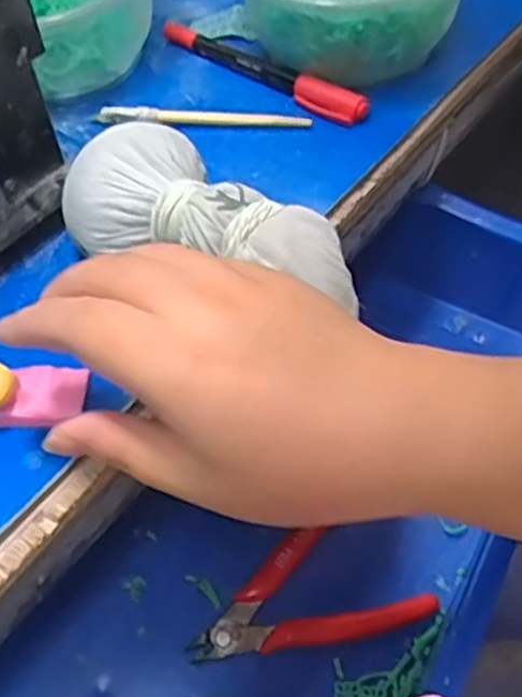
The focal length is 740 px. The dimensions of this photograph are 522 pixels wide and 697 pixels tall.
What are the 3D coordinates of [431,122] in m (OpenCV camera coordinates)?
(0.089, -0.118, 0.391)

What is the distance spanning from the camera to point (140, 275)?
22.3 cm

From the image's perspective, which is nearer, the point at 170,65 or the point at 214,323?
the point at 214,323

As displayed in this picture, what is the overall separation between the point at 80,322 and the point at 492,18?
0.328 meters

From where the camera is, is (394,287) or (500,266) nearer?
(500,266)

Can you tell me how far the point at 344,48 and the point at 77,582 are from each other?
0.296 metres

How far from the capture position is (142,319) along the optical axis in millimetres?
212

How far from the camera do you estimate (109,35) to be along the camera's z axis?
0.399 metres

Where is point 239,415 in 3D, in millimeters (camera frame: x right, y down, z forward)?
(-6, 18, 200)

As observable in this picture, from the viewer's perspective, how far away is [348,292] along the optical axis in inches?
11.38

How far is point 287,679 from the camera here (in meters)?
0.363

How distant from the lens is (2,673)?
353 mm

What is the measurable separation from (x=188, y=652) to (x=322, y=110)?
0.279 meters

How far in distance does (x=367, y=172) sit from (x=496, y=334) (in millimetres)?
166

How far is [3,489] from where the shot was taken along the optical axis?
0.263 metres

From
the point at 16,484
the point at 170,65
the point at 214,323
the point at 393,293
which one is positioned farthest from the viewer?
the point at 393,293

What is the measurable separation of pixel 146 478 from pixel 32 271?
144mm

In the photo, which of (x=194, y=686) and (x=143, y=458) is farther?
(x=194, y=686)

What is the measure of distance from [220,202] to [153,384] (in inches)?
4.25

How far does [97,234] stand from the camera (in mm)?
301

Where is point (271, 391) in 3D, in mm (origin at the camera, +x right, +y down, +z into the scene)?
(3, 12, 201)

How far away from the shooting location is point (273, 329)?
0.214 m

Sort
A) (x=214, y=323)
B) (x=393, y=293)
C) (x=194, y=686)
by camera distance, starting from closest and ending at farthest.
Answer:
(x=214, y=323), (x=194, y=686), (x=393, y=293)
